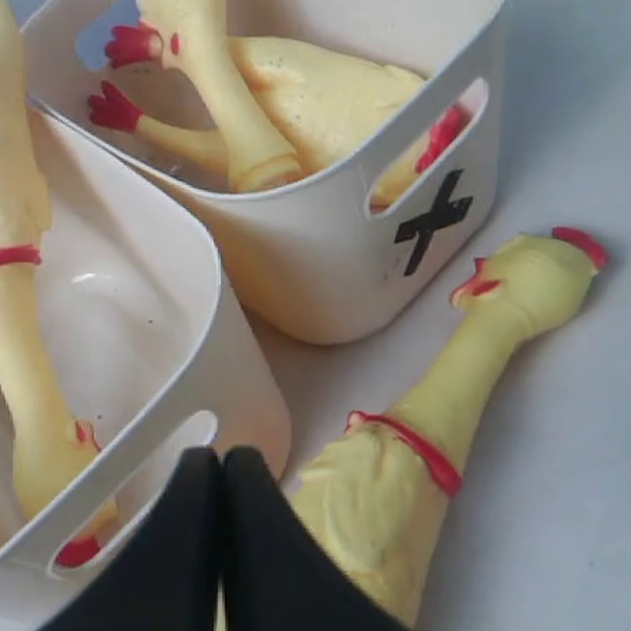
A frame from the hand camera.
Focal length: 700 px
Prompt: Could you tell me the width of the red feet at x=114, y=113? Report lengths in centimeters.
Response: ~2.4 cm

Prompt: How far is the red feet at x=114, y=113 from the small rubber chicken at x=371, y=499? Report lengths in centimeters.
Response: ~28.5 cm

